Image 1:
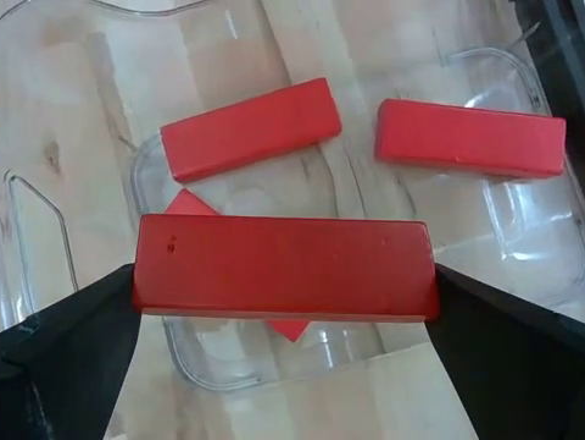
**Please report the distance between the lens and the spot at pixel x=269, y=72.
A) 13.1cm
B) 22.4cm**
B)

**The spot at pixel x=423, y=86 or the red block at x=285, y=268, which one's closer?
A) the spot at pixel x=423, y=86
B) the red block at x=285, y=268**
B)

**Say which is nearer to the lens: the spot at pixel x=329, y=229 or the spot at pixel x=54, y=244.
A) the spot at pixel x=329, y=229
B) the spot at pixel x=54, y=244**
A)

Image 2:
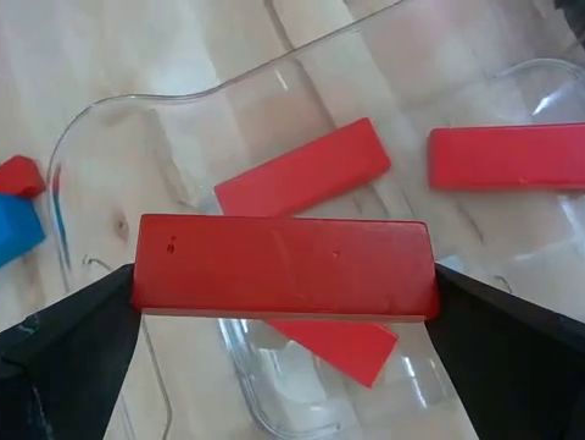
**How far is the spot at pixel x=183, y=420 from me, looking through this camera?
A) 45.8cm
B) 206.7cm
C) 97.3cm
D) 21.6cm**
D)

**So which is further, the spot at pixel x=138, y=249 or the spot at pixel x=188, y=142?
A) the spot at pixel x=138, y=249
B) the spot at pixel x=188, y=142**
B)

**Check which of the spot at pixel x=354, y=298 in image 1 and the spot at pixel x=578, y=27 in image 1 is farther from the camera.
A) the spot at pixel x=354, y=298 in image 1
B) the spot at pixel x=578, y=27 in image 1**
B)

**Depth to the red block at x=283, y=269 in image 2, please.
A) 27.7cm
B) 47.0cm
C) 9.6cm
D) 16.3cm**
C)

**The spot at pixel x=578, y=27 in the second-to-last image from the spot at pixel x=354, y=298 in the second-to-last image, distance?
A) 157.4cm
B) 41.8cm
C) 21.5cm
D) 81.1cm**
C)

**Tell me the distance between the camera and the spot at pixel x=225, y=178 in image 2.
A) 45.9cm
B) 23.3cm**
B)

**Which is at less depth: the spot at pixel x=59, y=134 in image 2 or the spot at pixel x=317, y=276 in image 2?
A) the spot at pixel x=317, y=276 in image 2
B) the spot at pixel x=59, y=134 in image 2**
A)

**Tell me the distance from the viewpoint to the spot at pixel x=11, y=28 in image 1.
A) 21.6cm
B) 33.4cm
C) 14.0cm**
A)

